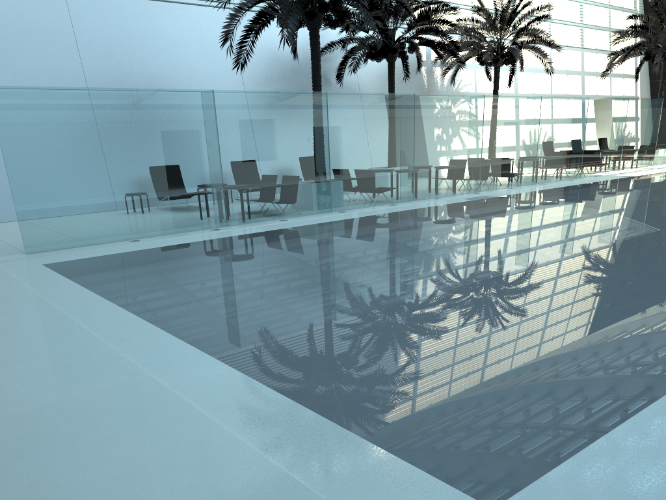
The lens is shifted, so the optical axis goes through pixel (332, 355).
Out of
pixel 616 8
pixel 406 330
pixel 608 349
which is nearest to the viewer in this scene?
pixel 608 349

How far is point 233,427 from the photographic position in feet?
11.5

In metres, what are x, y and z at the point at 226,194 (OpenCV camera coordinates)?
(-2.22, -3.37, 11.85)

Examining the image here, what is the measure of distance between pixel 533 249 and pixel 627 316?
11.3ft

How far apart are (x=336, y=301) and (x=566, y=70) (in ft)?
98.0

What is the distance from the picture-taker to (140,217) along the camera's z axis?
10866 mm

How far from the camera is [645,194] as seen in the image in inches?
582

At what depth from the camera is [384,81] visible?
22131 mm

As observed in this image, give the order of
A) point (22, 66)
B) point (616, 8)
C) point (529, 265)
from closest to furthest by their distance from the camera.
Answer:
point (529, 265), point (22, 66), point (616, 8)

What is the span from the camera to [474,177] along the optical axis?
16.6m

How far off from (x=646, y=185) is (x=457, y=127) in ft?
21.0

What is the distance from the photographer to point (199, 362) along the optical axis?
464cm

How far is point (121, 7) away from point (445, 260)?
1396 centimetres

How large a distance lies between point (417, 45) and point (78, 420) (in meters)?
18.2

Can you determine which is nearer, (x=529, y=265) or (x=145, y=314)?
(x=145, y=314)

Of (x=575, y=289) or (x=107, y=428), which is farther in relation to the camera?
(x=575, y=289)

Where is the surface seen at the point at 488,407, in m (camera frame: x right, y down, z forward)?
(1.01, 0.34, 3.68)

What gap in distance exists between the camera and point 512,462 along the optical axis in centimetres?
306

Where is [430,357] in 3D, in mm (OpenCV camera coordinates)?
(786, 17, 4554)

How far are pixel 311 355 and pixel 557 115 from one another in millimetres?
17444

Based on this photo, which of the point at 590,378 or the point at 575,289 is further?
the point at 575,289

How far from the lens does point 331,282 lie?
7129 millimetres

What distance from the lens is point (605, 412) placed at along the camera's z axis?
355 cm
